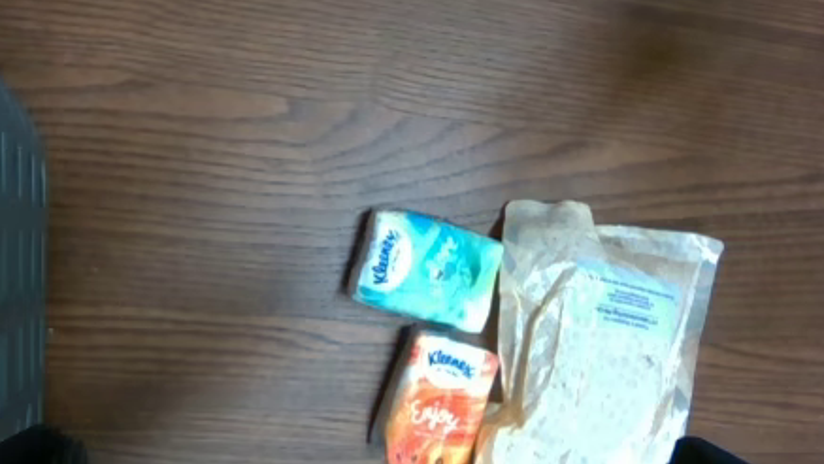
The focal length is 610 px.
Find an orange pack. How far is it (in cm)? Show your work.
Location: (447, 370)
Opposite edges: (391, 394), (479, 420)
Span in the image = sqrt((479 - 391)^2 + (420 - 394)^2) = 92 px
True span ≈ 5.2 cm
Depth = focal length * true span / span in the image = 610 * 5.2 / 92 = 34.5 cm
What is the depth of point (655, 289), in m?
0.351
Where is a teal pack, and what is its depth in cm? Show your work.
Location: (430, 263)
Opposite edges: (363, 251), (492, 286)
Span in the image = sqrt((492 - 363)^2 + (286 - 251)^2) = 134 px
True span ≈ 7.4 cm
Depth = focal length * true span / span in the image = 610 * 7.4 / 134 = 33.7 cm
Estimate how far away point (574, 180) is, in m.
0.377
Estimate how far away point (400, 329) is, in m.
0.355
